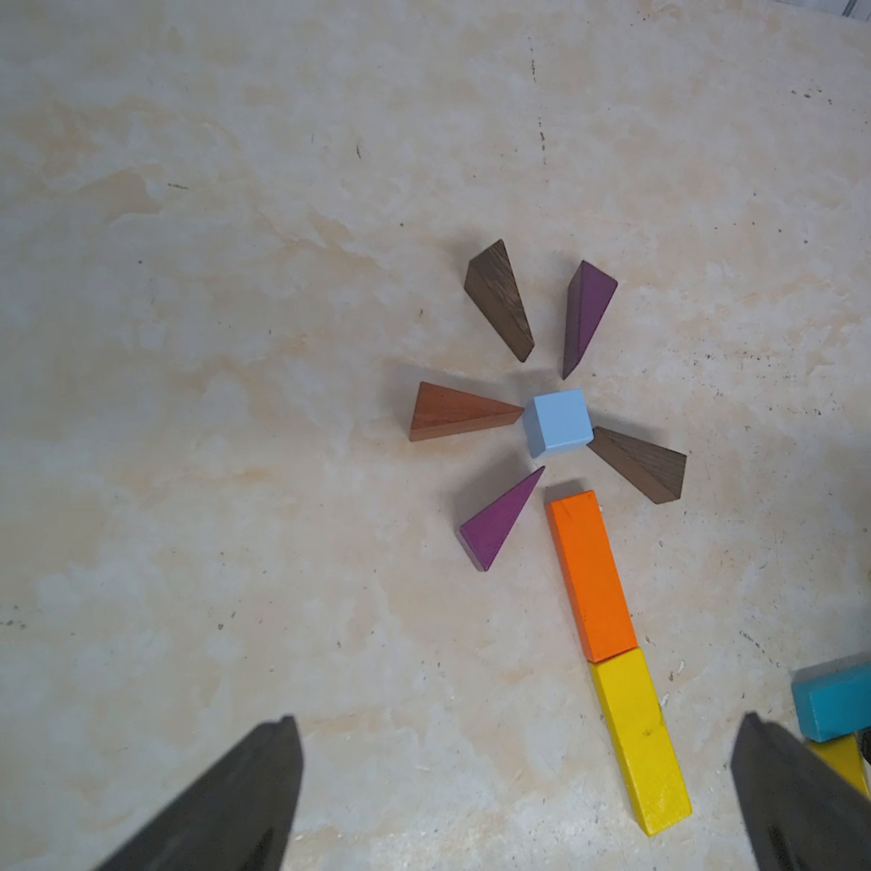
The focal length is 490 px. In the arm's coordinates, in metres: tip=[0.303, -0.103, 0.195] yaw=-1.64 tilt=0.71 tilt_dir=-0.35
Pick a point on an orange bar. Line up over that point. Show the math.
Orange bar: at (576, 518)
Where the gripper would land: (427, 631)
Offset right in the picture ≈ 0.082 m
Offset up in the picture ≈ 0.058 m
Picture right, in the arm's axes = (cos(yaw), sin(yaw)) = (cos(-1.64), sin(-1.64)) = (-0.069, -0.998)
Picture up, in the arm's axes = (-sin(yaw), cos(yaw)) = (0.998, -0.069)
Move = offset right × picture right + offset up × picture up = 0.082 × (-0.069, -0.998) + 0.058 × (0.998, -0.069) = (0.052, -0.086) m
New position = tip + move = (0.303, -0.103) + (0.052, -0.086) = (0.355, -0.189) m
Length of the move = √(0.052² + (-0.086)²) = 0.100 m
Already lined up (within 0.02 m)? 0.100 ≥ 0.02, so no
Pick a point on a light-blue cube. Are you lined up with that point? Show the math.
Light-blue cube: at (557, 422)
Where the gripper would land: (427, 631)
Offset right in the picture ≈ 0.066 m
Offset up in the picture ≈ 0.106 m
Picture right, in the arm's axes = (cos(yaw), sin(yaw)) = (cos(-1.64), sin(-1.64)) = (-0.069, -0.998)
Picture up, in the arm's axes = (-sin(yaw), cos(yaw)) = (0.998, -0.069)
Move = offset right × picture right + offset up × picture up = 0.066 × (-0.069, -0.998) + 0.106 × (0.998, -0.069) = (0.101, -0.073) m
New position = tip + move = (0.303, -0.103) + (0.101, -0.073) = (0.404, -0.176) m
Length of the move = √(0.101² + (-0.073)²) = 0.125 m
Lined up (within 0.02 m)? 0.125 ≥ 0.02, so no
